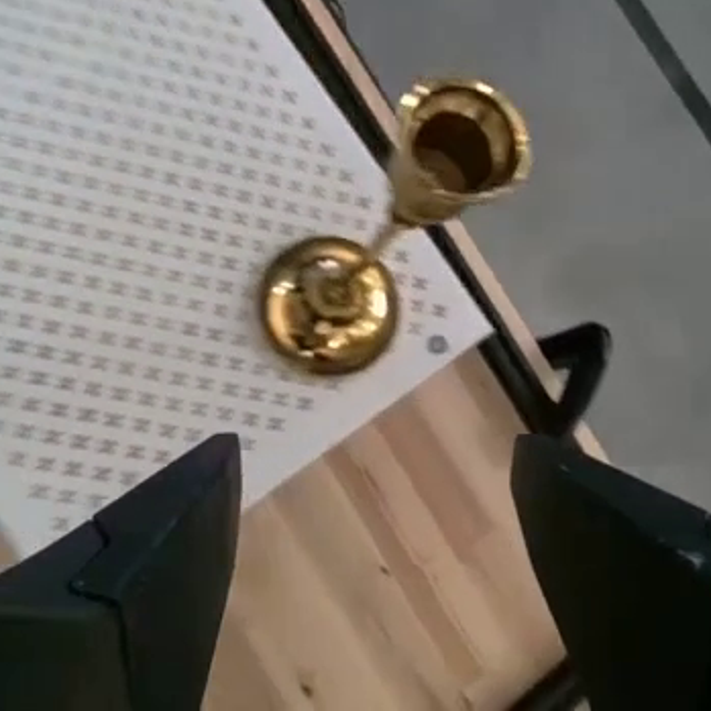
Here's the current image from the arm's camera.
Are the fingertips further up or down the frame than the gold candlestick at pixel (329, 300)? down
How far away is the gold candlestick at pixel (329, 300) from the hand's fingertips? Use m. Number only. 0.190
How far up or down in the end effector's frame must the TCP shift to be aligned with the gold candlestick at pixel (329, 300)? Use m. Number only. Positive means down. 0.030
